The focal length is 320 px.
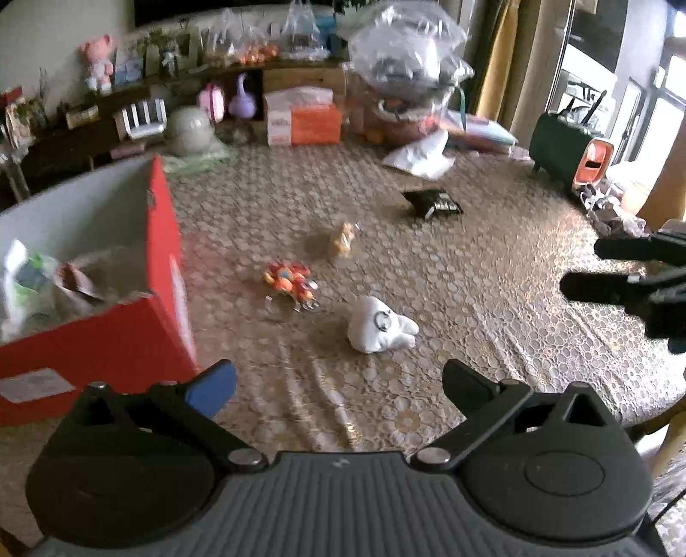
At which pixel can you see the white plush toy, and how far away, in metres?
(380, 325), 0.249 metres

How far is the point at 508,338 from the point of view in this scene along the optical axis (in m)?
0.281

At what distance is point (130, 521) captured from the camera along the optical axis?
0.035 meters

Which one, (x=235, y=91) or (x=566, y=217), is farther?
(x=235, y=91)

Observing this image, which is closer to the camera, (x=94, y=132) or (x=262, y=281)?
(x=262, y=281)

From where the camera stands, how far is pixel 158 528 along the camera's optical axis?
3.5 centimetres

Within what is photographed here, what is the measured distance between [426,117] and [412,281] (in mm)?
367

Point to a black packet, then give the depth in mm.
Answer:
(433,201), 394 mm

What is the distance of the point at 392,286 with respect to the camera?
316 mm

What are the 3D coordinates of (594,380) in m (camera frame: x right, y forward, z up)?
(0.265, 0.247, -0.099)

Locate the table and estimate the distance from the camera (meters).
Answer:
(492, 266), 0.353 meters

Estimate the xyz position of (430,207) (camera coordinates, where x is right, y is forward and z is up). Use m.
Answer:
(0.113, 0.389, 0.098)

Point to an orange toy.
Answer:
[289, 279]

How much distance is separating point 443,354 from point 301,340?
0.123 m

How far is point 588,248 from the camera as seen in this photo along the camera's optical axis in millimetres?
415

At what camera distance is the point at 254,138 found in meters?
0.551

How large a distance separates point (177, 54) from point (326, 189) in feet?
5.481

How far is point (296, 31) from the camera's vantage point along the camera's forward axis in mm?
1320

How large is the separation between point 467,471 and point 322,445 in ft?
0.572

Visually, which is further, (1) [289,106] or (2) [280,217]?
(1) [289,106]

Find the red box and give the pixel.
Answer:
[107, 300]

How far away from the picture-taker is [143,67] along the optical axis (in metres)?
1.289
